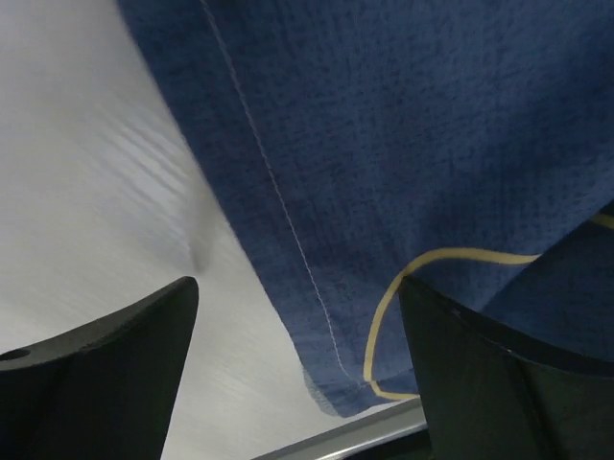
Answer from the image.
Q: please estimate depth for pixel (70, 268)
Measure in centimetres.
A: 14.4
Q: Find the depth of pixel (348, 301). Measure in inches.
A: 5.9
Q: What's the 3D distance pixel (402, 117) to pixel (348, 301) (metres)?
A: 0.075
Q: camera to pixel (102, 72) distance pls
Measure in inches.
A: 4.0
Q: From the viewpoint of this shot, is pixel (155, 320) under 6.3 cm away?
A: No.
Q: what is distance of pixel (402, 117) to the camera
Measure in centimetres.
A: 10.8
